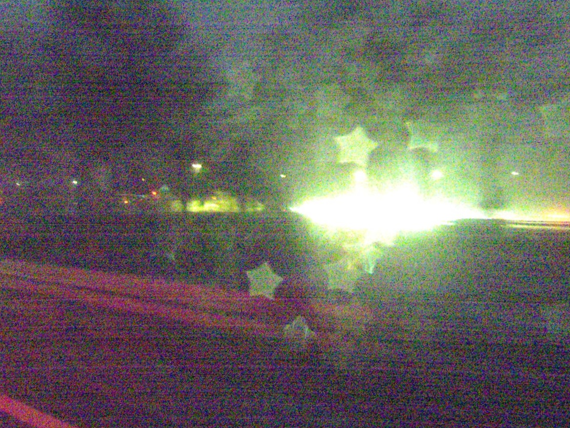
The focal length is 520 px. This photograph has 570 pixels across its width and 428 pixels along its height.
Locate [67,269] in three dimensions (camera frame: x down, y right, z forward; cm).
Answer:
(118, -473, 1086)

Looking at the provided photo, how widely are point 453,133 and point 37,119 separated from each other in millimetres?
19911

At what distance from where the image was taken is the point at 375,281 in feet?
32.9

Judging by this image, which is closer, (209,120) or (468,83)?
(209,120)

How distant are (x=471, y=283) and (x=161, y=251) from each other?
870 cm

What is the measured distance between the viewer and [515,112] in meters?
33.2

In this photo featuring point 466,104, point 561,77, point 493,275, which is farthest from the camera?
point 561,77

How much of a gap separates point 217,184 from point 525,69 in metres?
32.5

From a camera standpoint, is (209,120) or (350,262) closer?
(350,262)

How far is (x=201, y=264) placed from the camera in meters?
11.9

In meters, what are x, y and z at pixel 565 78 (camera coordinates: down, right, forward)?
(-7.35, 15.33, 31.48)

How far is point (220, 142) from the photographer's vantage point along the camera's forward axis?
900 inches

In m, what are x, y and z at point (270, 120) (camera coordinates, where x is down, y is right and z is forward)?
(-5.86, -0.99, 33.72)

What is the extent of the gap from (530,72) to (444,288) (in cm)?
2537

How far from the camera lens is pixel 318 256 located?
1448 centimetres

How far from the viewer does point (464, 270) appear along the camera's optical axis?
11.6 meters

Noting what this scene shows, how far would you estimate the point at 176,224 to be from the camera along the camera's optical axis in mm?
32738

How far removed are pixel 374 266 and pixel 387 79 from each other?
16432 mm

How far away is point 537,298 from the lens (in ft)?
27.5

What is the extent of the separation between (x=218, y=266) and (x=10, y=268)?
452 centimetres

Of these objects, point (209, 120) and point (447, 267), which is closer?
point (447, 267)

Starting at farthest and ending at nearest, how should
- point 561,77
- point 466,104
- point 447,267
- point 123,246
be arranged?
1. point 561,77
2. point 466,104
3. point 123,246
4. point 447,267

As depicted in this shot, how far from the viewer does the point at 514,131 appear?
1265 inches
